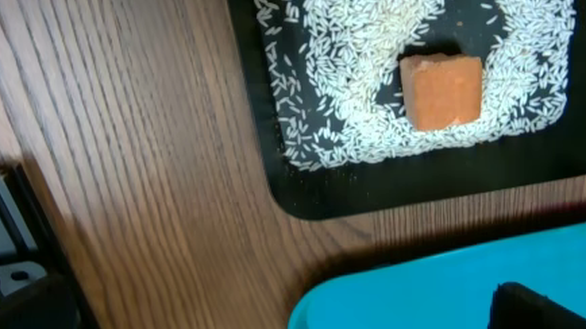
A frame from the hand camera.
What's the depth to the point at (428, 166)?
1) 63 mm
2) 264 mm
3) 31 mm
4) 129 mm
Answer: 2)
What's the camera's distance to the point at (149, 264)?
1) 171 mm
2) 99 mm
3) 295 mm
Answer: 3)
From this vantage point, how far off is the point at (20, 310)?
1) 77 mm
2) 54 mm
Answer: 1)
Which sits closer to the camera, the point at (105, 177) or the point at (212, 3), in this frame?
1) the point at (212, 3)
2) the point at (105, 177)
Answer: 1)
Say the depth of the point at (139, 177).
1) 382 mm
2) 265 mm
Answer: 2)
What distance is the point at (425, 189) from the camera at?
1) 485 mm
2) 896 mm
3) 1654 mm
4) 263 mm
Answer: 4)
